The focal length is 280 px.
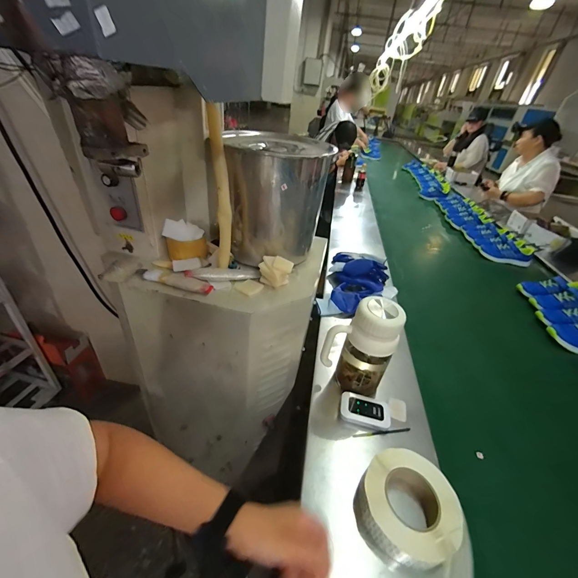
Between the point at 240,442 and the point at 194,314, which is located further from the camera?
the point at 240,442

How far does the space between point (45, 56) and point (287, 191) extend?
0.432 metres

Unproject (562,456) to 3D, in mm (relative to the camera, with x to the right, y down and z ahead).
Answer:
(540, 331, 555)

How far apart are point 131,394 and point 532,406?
1489mm

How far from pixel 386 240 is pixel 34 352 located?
5.061ft

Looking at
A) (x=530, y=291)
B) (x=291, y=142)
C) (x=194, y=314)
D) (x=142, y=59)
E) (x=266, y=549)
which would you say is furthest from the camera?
(x=530, y=291)

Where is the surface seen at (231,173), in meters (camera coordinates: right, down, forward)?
(-0.111, -0.226, 0.548)

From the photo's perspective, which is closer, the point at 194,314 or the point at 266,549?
the point at 266,549

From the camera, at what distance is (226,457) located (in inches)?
31.52

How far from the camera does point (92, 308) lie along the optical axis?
3.953ft

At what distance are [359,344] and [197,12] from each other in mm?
488

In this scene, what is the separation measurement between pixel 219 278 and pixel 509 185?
2.278 meters

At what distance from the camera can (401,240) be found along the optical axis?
1406 millimetres

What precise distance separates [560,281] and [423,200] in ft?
3.579

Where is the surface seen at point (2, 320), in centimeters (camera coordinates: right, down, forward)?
(-115.2, 12.7, 113.1)

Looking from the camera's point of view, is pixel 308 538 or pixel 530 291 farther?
pixel 530 291

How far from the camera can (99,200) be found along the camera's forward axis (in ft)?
1.849

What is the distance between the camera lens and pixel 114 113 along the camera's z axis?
232 mm

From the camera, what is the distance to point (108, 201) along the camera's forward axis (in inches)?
22.33

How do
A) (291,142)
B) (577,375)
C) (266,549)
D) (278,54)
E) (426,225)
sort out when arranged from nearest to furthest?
(266,549)
(278,54)
(291,142)
(577,375)
(426,225)

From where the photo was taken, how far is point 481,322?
85.7 centimetres

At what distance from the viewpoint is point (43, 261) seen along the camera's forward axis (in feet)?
3.509

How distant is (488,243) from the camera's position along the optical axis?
1356 mm
